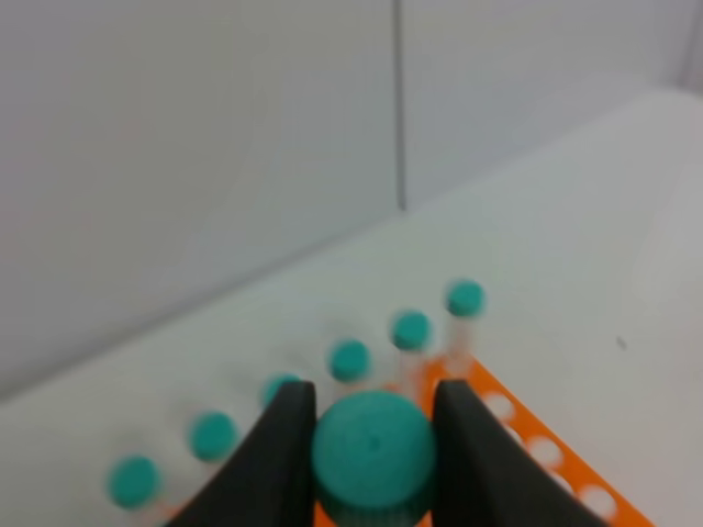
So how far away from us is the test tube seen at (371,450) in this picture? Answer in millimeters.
107 mm.
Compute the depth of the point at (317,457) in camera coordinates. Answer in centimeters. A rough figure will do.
11 cm.
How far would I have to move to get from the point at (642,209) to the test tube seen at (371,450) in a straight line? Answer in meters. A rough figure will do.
Looks like 0.53 m.
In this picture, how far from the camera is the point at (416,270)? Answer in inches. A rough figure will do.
I'd estimate 21 in.
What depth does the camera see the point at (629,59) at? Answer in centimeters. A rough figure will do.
Somewhere near 67 cm.
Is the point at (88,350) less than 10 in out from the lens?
No
